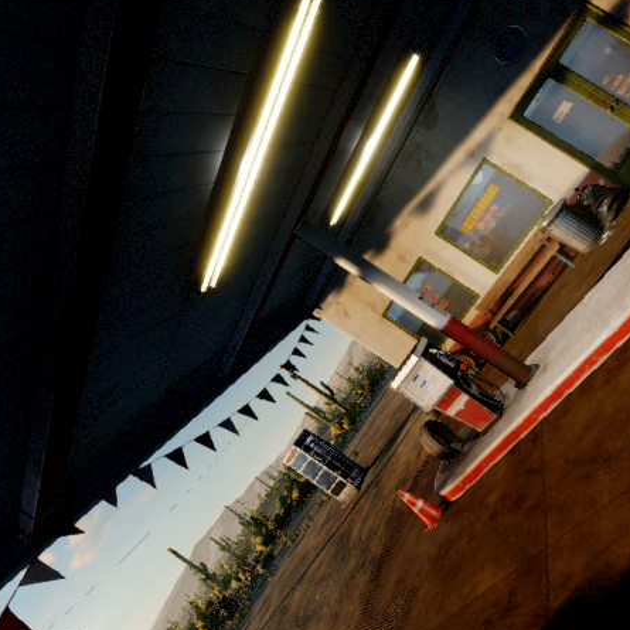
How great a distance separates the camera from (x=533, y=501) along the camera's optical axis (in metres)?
4.40

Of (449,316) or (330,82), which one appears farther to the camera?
(449,316)

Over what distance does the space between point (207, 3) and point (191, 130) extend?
863 mm

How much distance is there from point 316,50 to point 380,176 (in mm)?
4929

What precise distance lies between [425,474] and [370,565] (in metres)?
1.99

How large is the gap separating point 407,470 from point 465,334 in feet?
17.2

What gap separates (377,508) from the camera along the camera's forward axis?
10622 millimetres

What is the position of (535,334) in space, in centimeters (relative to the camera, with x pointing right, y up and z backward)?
(391, -36, -771)

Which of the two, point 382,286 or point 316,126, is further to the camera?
point 382,286

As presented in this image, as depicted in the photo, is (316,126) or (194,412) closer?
(316,126)

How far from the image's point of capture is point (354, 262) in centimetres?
647

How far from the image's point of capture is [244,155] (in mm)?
4321

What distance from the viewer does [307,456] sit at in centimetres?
1515

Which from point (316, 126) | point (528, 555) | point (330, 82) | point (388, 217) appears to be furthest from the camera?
point (388, 217)

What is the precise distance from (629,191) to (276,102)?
7025 mm

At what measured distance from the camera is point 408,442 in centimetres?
1224

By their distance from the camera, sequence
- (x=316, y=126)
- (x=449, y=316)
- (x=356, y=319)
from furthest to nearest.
1. (x=356, y=319)
2. (x=449, y=316)
3. (x=316, y=126)

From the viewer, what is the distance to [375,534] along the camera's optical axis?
928 cm

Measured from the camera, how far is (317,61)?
15.7 feet

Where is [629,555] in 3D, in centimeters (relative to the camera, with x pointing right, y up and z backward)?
(212, -162, -280)

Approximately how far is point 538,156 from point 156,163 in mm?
7352

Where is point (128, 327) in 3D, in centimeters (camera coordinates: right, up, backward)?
(-180, -14, -456)

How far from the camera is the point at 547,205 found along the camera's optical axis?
850 centimetres
